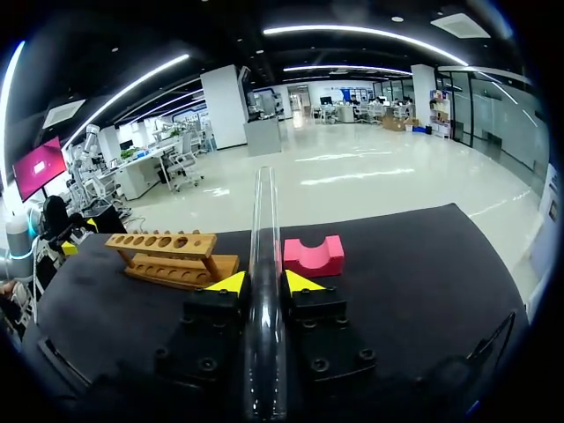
Compared with the pink notched block at (313, 256), is the surface at (322, 178) farther from the camera? Answer: yes
Determine whether the surface at (170, 170) is positioned farther from the camera than the surface at (307, 100). Answer: no
Under 3 m from the camera, the surface at (318, 85)? Answer: no
Estimate the real-world distance between the surface at (293, 90) and the surface at (170, 170). Measure in metres. Tell me briefly. Answer: ~4.76 m
Range to the surface at (368, 125) (metres)? Tell me briefly. Answer: Roughly 5.11 m from the viewpoint.
